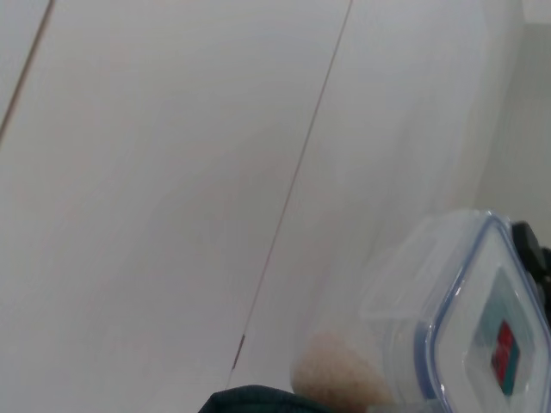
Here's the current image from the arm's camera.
[INFO] farthest of point column 394, row 174 and point column 45, row 169: point column 394, row 174
[INFO] which nearer point column 309, row 264 vs point column 251, row 200: point column 251, row 200
[INFO] point column 91, row 122/point column 157, row 259 closer to camera: point column 91, row 122
[INFO] point column 417, row 165 depth: 105 cm
